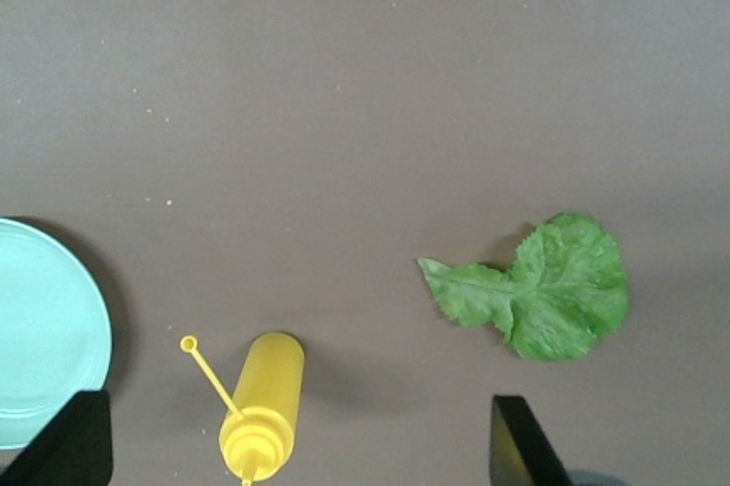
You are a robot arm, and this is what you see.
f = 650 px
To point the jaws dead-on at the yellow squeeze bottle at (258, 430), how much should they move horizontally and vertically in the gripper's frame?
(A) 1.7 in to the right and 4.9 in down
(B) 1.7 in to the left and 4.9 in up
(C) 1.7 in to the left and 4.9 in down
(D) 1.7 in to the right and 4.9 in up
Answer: (C) 1.7 in to the left and 4.9 in down
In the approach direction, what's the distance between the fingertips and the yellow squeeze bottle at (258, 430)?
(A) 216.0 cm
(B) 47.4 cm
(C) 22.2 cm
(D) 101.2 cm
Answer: (C) 22.2 cm
